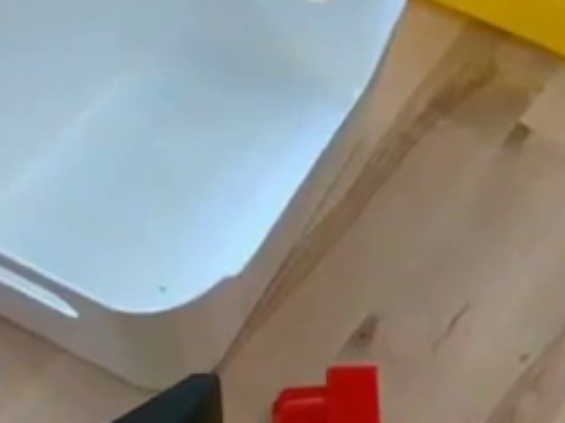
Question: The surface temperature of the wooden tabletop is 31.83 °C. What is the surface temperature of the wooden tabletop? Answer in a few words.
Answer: 31.83 °C

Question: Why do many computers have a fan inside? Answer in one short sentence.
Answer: The fan moves air to keep the parts from overheating.

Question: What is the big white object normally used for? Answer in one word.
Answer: Storage

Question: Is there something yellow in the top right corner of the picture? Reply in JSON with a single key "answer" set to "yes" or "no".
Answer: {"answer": "yes"}

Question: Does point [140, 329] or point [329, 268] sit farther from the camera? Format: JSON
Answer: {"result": "point [329, 268]"}

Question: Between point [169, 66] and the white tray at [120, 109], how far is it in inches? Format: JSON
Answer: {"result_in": 1.5}

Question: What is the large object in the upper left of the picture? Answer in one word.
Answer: Container

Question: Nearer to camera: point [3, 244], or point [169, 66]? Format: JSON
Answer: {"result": "point [3, 244]"}

